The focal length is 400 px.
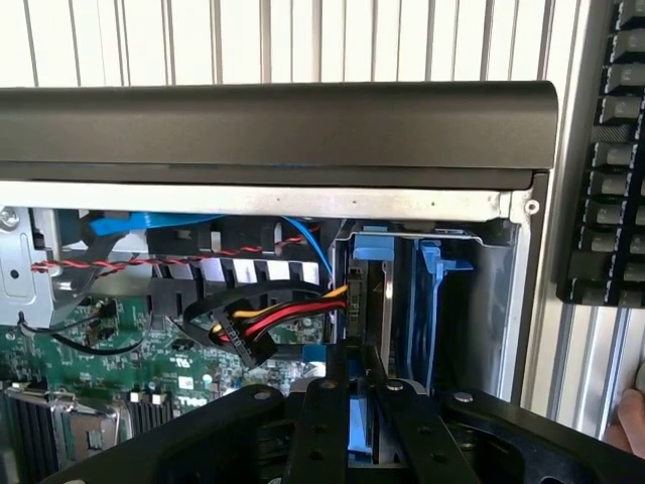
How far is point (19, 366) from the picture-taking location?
373 mm

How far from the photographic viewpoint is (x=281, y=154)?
0.473 feet

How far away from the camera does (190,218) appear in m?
0.170

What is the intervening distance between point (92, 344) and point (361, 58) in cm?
32.8

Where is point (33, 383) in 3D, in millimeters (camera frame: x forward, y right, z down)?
(371, -273, 130)

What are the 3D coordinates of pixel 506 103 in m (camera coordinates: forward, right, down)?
(0.133, 0.062, -0.048)

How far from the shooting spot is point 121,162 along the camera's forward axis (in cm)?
15.4

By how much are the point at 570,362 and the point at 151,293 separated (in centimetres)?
32.7

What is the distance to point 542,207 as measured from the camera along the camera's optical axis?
137 mm

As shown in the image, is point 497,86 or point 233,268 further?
point 233,268

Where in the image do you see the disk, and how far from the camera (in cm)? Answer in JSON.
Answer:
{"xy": [370, 292], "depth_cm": 17.1}

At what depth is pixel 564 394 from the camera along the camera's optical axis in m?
0.329

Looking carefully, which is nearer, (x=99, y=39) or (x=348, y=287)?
(x=348, y=287)

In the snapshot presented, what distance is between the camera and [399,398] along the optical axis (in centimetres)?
9.6

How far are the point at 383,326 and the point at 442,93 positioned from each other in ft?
0.318

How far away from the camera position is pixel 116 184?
158 millimetres

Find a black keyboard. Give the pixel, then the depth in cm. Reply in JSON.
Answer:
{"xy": [607, 151], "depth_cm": 25.6}

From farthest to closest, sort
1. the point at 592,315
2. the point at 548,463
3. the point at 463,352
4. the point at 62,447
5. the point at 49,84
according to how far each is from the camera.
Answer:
the point at 62,447
the point at 49,84
the point at 592,315
the point at 463,352
the point at 548,463

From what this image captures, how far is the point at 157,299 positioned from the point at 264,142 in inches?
6.05
